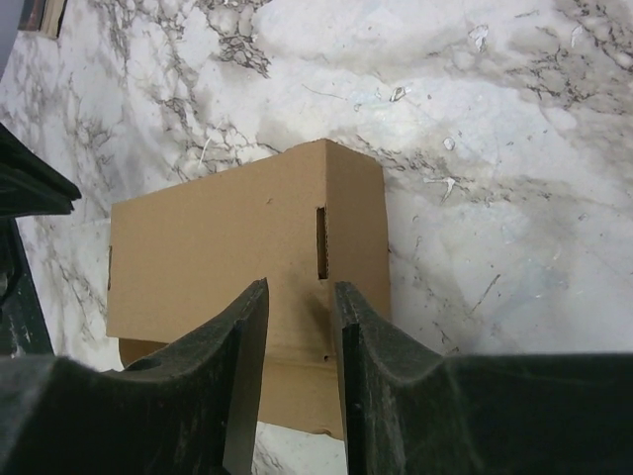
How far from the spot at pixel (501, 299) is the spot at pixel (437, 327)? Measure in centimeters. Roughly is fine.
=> 3 cm
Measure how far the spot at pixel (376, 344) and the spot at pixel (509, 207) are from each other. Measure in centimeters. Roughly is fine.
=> 12 cm
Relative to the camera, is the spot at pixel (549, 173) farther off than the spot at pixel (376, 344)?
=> yep
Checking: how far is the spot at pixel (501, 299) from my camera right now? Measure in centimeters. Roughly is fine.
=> 17 cm
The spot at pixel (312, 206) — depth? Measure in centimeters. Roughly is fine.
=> 16 cm
